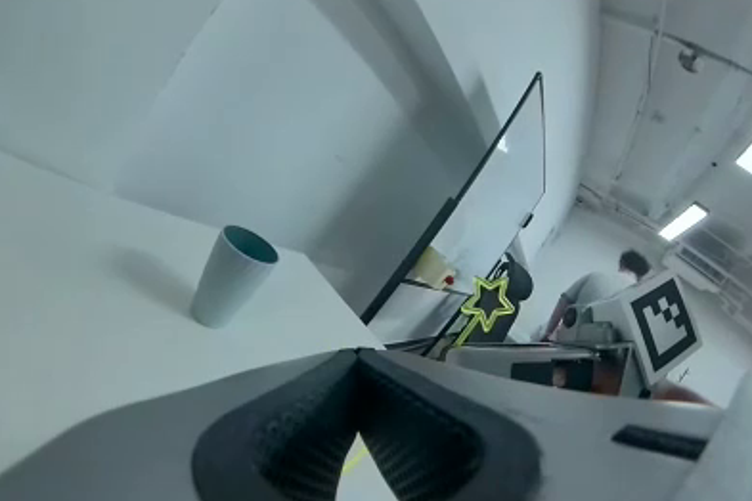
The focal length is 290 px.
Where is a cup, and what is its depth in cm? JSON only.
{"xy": [236, 276], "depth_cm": 31.5}
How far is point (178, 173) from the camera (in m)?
0.653
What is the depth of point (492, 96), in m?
1.045
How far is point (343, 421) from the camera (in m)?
0.094
